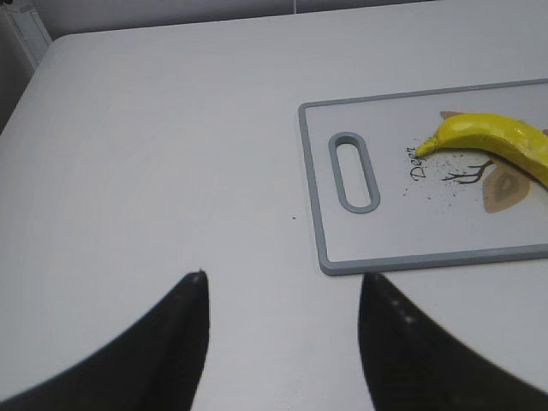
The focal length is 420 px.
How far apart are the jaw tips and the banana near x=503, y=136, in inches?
14.8 inches
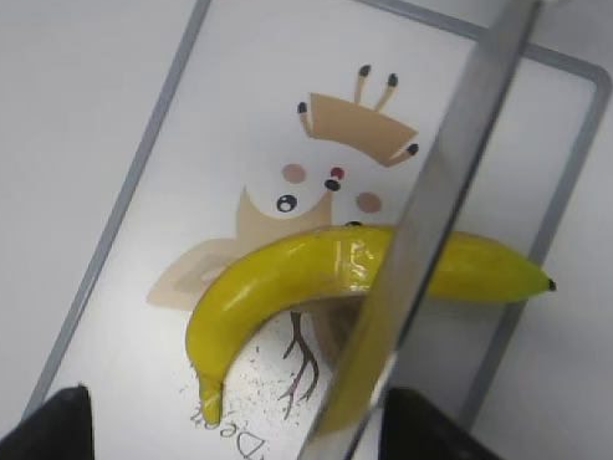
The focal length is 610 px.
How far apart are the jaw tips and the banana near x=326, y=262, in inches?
7.6 inches
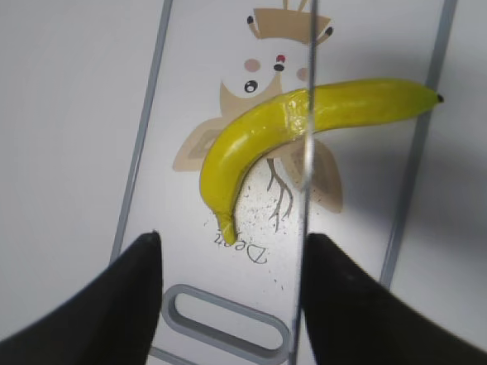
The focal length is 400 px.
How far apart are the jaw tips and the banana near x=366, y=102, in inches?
7.4 inches
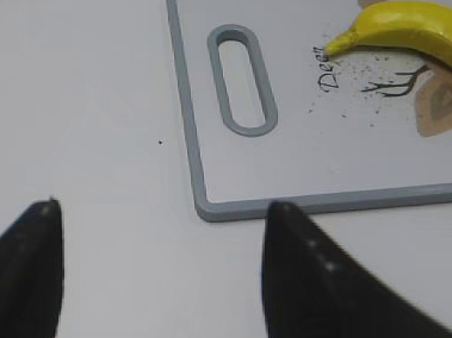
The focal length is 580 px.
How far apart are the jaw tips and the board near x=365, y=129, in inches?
12.8 inches
